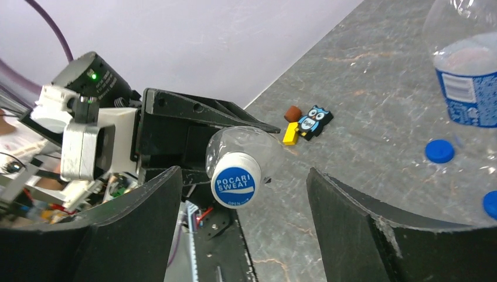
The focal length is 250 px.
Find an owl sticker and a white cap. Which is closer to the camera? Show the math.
Owl sticker: at (318, 117), depth ≈ 48.9 cm
White cap: at (235, 182), depth ≈ 15.2 cm
Comparison: 15.2 < 48.9
Closer: white cap
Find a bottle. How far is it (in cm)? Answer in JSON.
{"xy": [244, 154], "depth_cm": 16.9}
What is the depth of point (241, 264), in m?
0.428
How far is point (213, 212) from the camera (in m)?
0.542
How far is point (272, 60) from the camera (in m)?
0.771
